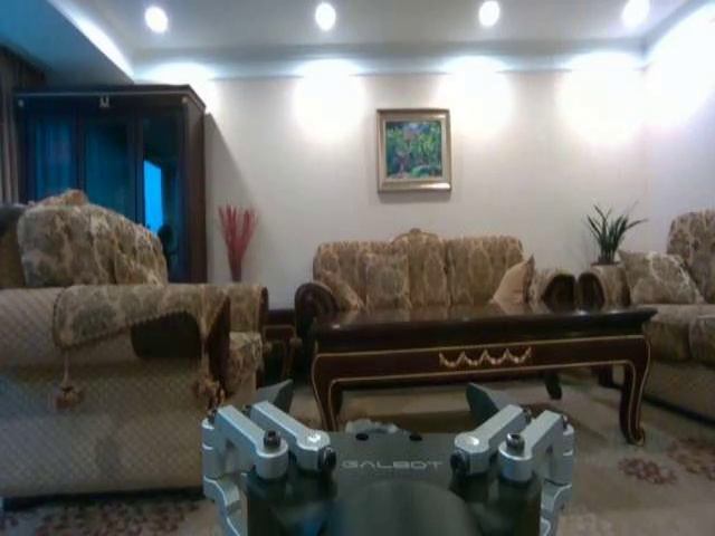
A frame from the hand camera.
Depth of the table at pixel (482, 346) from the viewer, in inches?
Around 68.3 inches.
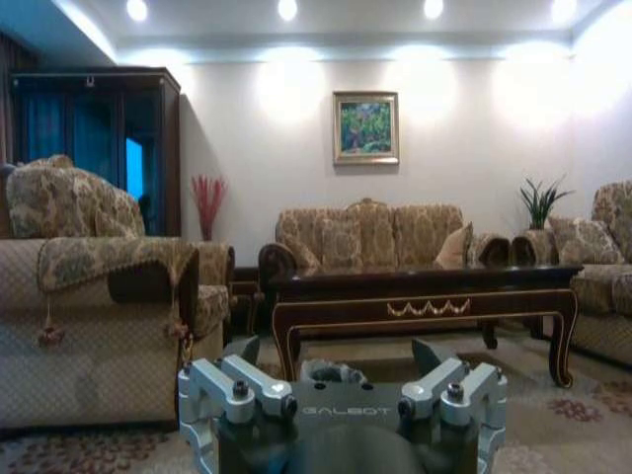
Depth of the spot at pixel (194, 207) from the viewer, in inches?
Around 146.0 inches.
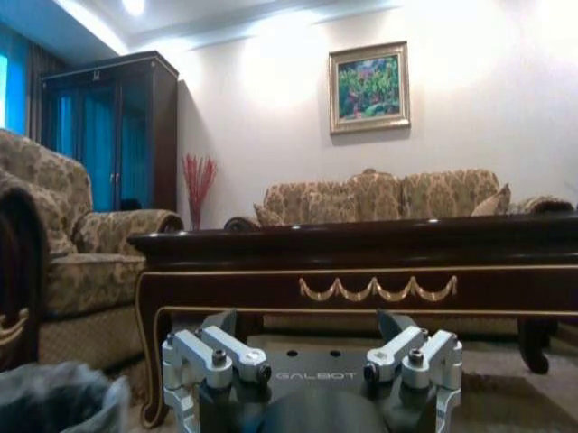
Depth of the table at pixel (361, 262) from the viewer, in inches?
Around 34.4 inches.
